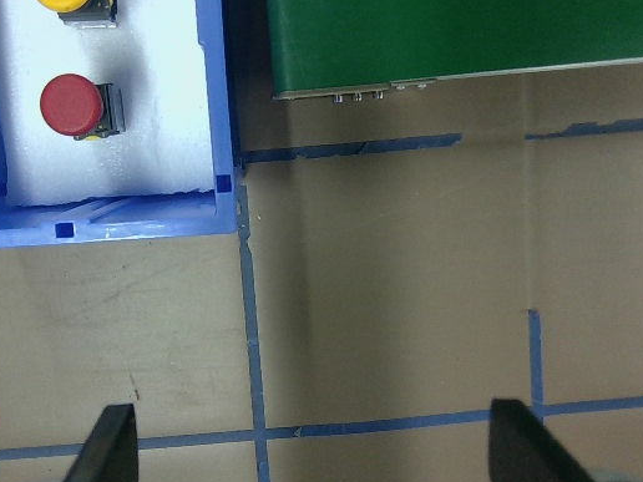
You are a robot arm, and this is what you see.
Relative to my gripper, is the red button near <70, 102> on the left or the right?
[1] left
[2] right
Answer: 1
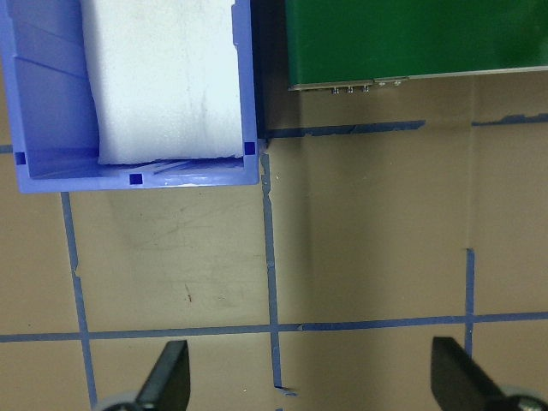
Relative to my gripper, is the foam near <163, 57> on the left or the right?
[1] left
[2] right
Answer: 1
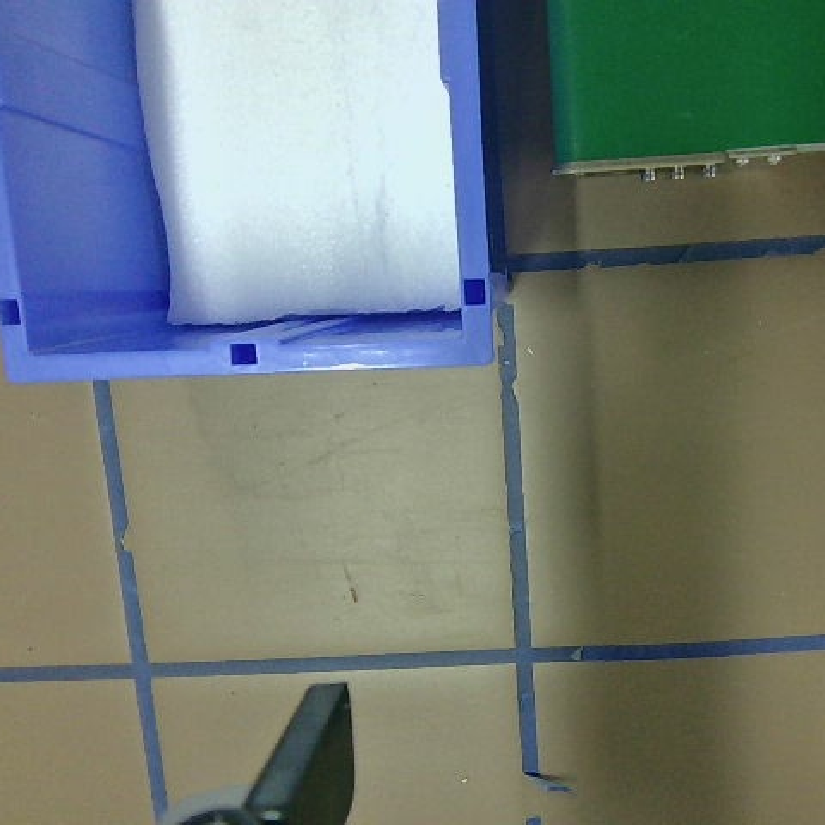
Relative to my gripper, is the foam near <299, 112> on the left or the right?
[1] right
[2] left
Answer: 2
